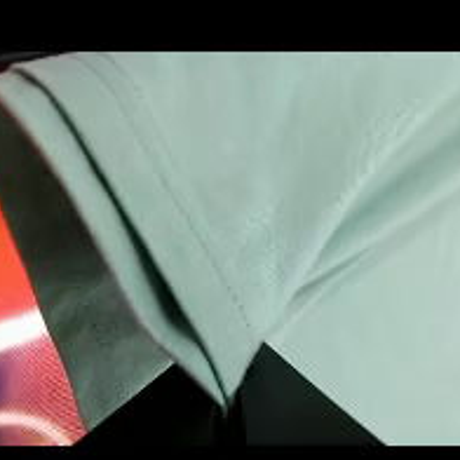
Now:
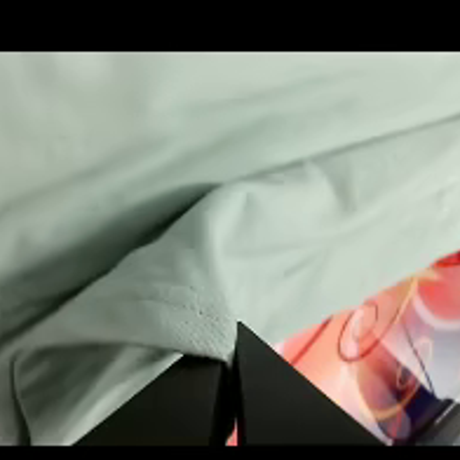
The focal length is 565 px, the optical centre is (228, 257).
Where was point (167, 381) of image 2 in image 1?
on the gripper
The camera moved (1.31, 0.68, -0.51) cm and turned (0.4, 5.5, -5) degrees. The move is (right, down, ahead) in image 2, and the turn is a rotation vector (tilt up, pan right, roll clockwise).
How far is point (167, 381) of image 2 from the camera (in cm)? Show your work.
Same point in image 1: it moves with the camera, so can't triangulate
Estimated depth ≈ 13.0 cm
